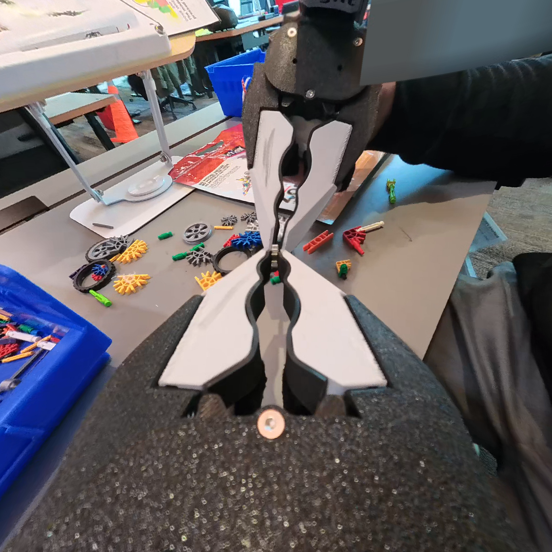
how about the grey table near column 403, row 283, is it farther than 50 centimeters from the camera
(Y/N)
N
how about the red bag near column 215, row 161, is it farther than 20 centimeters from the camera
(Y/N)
Y
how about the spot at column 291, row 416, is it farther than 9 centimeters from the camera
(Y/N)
N
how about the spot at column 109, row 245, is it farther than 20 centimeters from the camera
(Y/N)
Y
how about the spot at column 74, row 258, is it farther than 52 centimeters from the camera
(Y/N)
N
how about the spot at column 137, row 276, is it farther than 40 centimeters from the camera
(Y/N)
N
